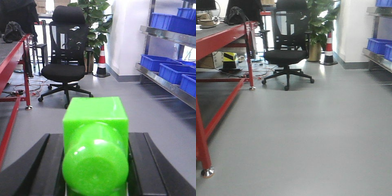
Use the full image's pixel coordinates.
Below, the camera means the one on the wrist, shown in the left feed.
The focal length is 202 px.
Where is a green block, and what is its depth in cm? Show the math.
Pixel: (95, 122)
Endpoints: (63, 146), (128, 146)
Apparent span = 128 − 63 = 65 px
Physical span ≈ 2.8 cm
Depth = focal length × physical span ÷ apparent span = 202 × 2.8 ÷ 65 = 8.7 cm
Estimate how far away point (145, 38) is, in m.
3.220
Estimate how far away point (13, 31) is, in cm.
185.5
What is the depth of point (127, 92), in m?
3.057
